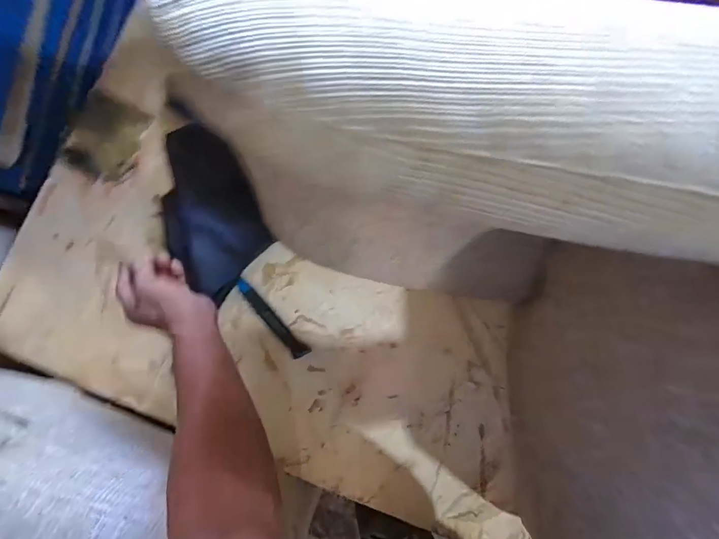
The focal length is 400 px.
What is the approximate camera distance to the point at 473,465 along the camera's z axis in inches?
26.35

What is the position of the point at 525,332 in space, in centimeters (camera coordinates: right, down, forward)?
(25.6, 9.7, 61.3)

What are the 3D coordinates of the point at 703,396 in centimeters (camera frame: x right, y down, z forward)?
(27.5, 10.2, 31.7)

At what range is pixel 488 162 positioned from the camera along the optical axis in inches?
7.85

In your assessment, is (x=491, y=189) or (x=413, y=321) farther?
(x=413, y=321)

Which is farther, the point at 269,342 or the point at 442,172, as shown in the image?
the point at 269,342

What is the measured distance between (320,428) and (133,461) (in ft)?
0.888

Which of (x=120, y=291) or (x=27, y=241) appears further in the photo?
(x=27, y=241)

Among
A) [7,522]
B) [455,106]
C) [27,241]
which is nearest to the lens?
[455,106]

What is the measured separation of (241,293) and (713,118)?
59.4cm

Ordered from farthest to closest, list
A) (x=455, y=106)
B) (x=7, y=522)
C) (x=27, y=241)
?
(x=27, y=241) → (x=7, y=522) → (x=455, y=106)

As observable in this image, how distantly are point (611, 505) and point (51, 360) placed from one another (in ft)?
2.519

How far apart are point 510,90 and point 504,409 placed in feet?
1.935

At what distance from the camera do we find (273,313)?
65.5 centimetres

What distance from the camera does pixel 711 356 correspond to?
0.313m

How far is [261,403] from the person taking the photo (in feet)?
2.106

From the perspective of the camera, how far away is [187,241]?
23.79 inches

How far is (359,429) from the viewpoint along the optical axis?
0.661 m

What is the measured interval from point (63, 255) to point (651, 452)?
0.799 m

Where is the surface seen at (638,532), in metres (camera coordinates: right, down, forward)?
(0.264, 0.249, 0.376)

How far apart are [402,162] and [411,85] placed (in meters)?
0.035

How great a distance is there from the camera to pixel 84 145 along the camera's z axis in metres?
0.641

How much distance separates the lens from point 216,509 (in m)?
0.328
